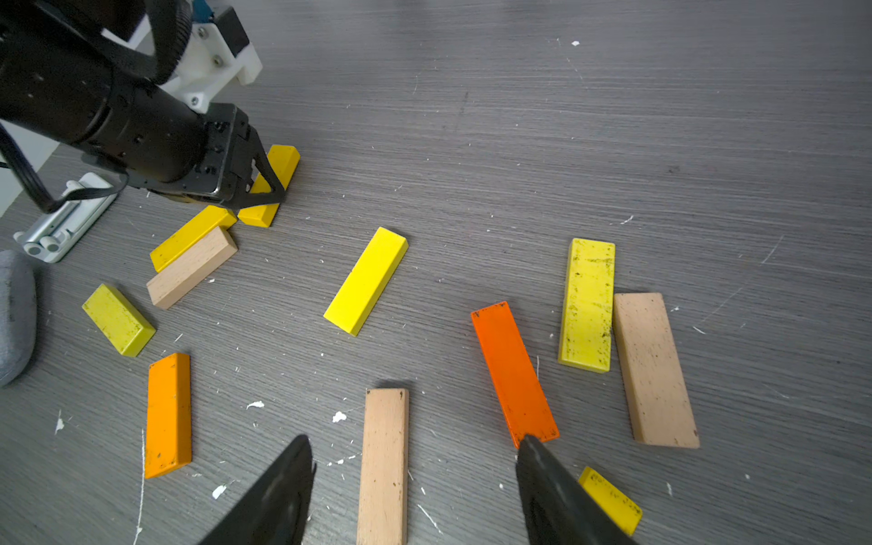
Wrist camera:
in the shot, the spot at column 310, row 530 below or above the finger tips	below
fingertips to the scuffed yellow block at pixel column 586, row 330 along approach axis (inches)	4.3
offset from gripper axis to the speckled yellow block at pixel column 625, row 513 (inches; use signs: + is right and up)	(4.5, -3.9)
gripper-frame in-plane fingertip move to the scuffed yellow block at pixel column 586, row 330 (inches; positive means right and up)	(4.4, -1.4)
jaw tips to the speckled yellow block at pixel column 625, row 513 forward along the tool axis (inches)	1.4
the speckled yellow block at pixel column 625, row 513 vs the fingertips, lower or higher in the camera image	lower
